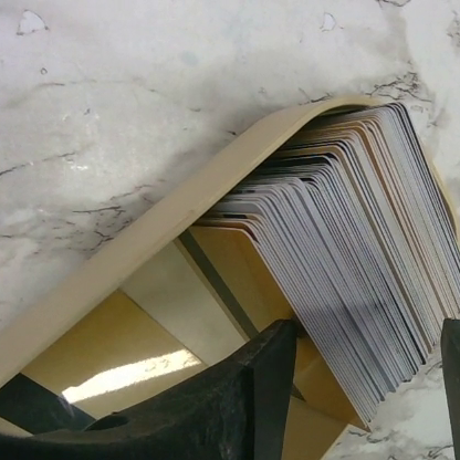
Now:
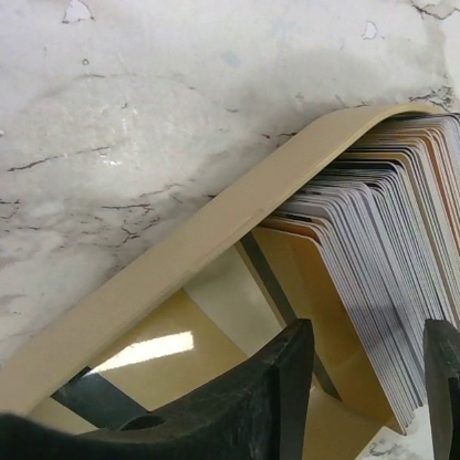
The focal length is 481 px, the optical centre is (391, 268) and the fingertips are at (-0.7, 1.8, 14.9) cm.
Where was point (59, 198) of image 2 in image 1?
[29, 205]
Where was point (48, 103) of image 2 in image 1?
[10, 114]
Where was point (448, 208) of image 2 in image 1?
[390, 197]
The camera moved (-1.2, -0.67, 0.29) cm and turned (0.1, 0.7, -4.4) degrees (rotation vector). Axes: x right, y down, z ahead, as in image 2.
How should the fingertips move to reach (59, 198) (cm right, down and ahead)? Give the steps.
Same point in image 1: (29, 205)
Lens distortion: small
Without the rotation = (29, 205) rotated by (-0.1, -0.7, 4.4) degrees = (26, 177)
Disparity in x = 26 - 59 = -33 px
Pixels from centre = 26 - 391 = -365 px
Depth = (focal length × move right - pixels from centre × move ahead) / disparity = (481 × (-1.2) - (-365) × 0.29) / (-33) = (-577.2 - (-105.85)) / (-33) = -471.35 / (-33) = 14.3 cm
Right of the camera = (x - centre x) × depth / focal length = (59 - 391) × 14.3 / 481 = -9.9 cm
Down from the camera = (y - centre y) × depth / focal length = (198 - 268) × 14.3 / 481 = -2.1 cm
Offset = (right, down, depth) - fingertips = (-9.9, -2.1, 14.3) - (-0.7, 1.8, 14.9) = (-9.2, -3.9, -0.6) cm
Would the fingertips close on that exact spot? no
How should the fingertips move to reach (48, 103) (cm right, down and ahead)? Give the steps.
Same point in image 1: (10, 114)
Lens distortion: small
Without the rotation = (10, 114) rotated by (-0.1, -0.7, 4.4) degrees = (14, 84)
Disparity in x = 14 - 48 = -34 px
Pixels from centre = 14 - 391 = -377 px
Depth = (focal length × move right - pixels from centre × move ahead) / disparity = (481 × (-1.2) - (-377) × 0.29) / (-34) = (-577.2 - (-109.33)) / (-34) = -467.87 / (-34) = 13.8 cm
Right of the camera ≈ -10.0 cm
Down from the camera ≈ -4.8 cm
Offset = (right, down, depth) - fingertips = (-10.0, -4.8, 13.8) - (-0.7, 1.8, 14.9) = (-9.3, -6.6, -1.1) cm
Would the fingertips close on that exact spot? no
